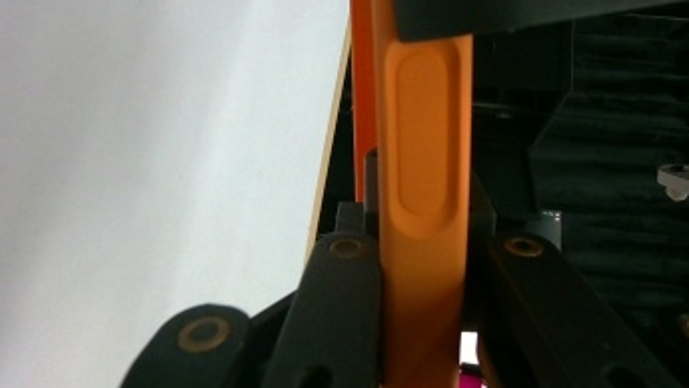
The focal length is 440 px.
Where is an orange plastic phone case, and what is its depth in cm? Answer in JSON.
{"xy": [424, 69], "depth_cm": 5.8}
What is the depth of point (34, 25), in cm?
14.4
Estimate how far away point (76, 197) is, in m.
0.168
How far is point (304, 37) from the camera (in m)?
0.385
